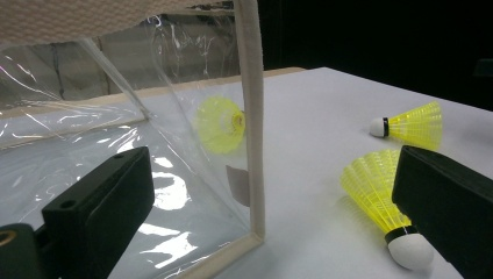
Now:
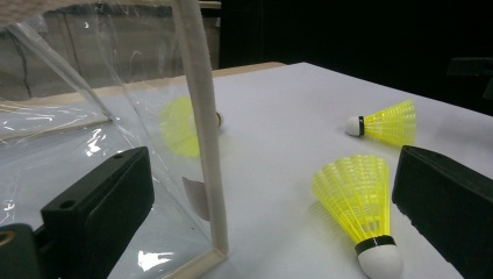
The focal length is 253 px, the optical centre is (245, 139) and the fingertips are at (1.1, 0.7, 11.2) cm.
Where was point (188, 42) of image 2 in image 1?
[246, 43]
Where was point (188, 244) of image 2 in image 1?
[226, 230]
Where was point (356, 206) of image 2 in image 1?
[385, 197]
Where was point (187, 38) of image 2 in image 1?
[245, 40]
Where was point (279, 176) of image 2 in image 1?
[307, 172]
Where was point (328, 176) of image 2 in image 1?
[357, 169]
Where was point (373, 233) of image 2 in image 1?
[403, 222]
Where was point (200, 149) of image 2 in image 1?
[247, 138]
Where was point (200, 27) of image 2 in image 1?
[257, 29]
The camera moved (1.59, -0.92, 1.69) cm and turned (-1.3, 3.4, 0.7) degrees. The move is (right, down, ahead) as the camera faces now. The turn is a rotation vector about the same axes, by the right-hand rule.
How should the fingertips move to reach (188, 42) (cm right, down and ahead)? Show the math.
Match in image 1: (246, 43)
Lens distortion: small
Corrected for the turn = (246, 43) rotated by (1.3, -3.4, -0.7) degrees = (230, 36)
Parallax in x = 230 − 188 = 42 px
Pixels from centre = 230 − 245 = -15 px
Depth = (focal length × move right − pixels from centre × move ahead) ÷ parallax = (253 × 1.59 − (-15) × 1.69) ÷ 42 = (402.27 − (-25.35)) ÷ 42 = 427.62 ÷ 42 = 10.2 cm
Right of the camera = (x − centre x) × depth ÷ focal length = (188 − 245) × 10.2 ÷ 253 = -2.3 cm
Down from the camera = (y − centre y) × depth ÷ focal length = (42 − 139) × 10.2 ÷ 253 = -3.9 cm
Offset = (right, down, depth) − fingertips = (-2.3, -3.9, 10.2) − (1.1, 0.7, 11.2) = (-3.4, -4.6, -1.0) cm
Between the fingers? no
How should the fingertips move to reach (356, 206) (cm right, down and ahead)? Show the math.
Match in image 1: (385, 197)
Lens distortion: small
Corrected for the turn = (385, 197) rotated by (1.3, -3.4, -0.7) degrees = (366, 188)
Parallax in y = 188 − 206 = -18 px
Pixels from centre = 188 − 139 = 49 px
Depth = (focal length × move down − pixels from centre × move ahead) ÷ parallax = (253 × (-0.92) − 49 × 1.69) ÷ (-18) = (-232.76 − 82.81) ÷ (-18) = -315.57 ÷ (-18) = 17.5 cm
Right of the camera = (x − centre x) × depth ÷ focal length = (356 − 245) × 17.5 ÷ 253 = 7.7 cm
Down from the camera = (y − centre y) × depth ÷ focal length = (206 − 139) × 17.5 ÷ 253 = 4.6 cm
Offset = (right, down, depth) − fingertips = (7.7, 4.6, 17.5) − (1.1, 0.7, 11.2) = (6.6, 3.9, 6.3) cm
Between the fingers? no
